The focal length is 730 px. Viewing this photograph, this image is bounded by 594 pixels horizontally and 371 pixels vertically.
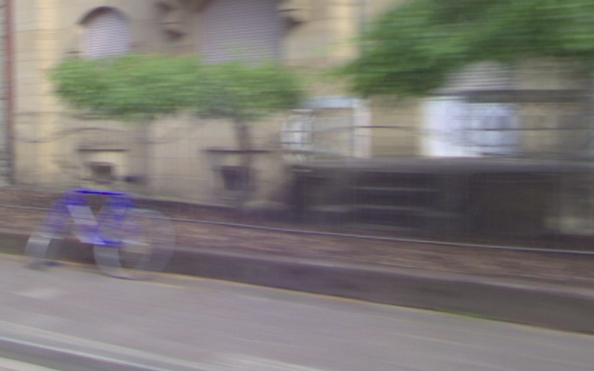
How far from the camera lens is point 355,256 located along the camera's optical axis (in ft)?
21.7

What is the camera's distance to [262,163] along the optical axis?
1275 cm

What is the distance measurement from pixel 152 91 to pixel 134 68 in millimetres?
890

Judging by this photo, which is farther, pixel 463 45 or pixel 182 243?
pixel 182 243

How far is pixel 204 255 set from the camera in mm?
6596

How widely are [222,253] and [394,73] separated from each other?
216cm

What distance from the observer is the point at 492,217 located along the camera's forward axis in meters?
8.75

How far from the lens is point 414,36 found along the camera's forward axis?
6546mm

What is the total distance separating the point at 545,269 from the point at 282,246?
7.48ft

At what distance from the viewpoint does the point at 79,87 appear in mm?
8809

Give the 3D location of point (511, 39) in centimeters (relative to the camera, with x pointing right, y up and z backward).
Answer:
(162, 109, -587)

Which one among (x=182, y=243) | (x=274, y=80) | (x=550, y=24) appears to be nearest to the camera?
(x=550, y=24)

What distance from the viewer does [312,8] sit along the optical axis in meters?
12.2

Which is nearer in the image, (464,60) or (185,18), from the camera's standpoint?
(464,60)

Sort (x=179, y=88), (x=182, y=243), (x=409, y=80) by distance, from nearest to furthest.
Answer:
(x=409, y=80)
(x=182, y=243)
(x=179, y=88)

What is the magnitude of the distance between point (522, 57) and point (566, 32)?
1.21 ft

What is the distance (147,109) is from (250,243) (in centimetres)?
215

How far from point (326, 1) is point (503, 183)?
15.8ft

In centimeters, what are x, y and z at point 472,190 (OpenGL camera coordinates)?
(195, -4, -875)

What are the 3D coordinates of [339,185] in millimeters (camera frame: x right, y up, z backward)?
(473, 12, -8865)

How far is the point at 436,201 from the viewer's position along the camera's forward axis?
8432mm

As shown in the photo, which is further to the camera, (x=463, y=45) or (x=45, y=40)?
(x=45, y=40)

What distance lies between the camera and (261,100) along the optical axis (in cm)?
877
